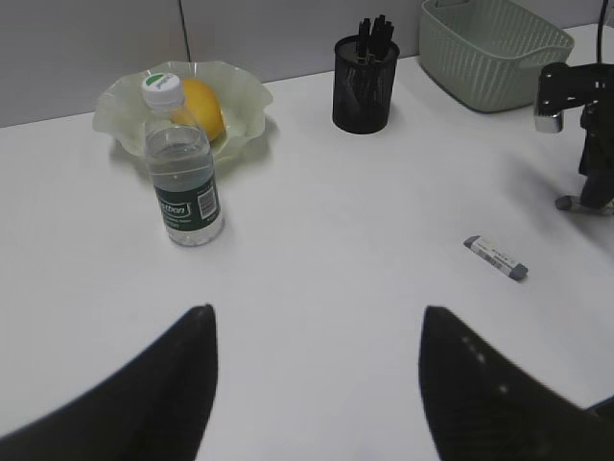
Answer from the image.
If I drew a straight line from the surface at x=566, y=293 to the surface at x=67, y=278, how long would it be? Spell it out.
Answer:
Forty-seven centimetres
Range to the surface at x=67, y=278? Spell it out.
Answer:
Forty-five centimetres
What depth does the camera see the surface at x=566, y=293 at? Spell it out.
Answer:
Forty-five centimetres
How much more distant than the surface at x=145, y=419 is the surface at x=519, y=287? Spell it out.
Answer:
Thirty-eight centimetres
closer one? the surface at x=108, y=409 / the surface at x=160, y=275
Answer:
The surface at x=108, y=409
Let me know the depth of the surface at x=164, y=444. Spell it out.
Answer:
Eight centimetres
